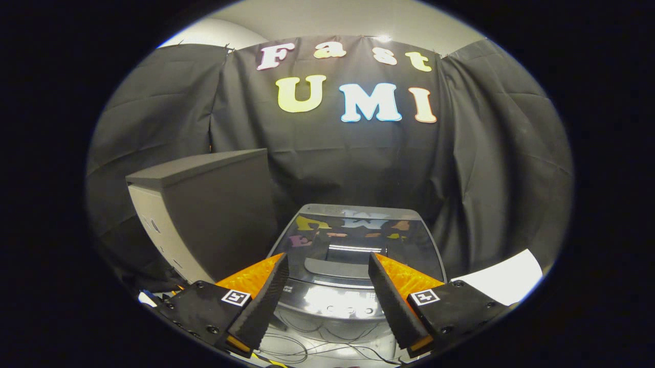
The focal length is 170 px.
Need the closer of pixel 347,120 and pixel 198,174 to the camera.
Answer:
pixel 198,174
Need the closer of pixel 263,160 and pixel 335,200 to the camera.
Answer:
pixel 263,160
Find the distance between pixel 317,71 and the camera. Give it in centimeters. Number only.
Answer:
80.2
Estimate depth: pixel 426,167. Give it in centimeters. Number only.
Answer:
91.4
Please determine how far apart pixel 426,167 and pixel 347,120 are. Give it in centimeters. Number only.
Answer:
57.8
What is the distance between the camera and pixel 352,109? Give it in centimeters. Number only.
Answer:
85.6
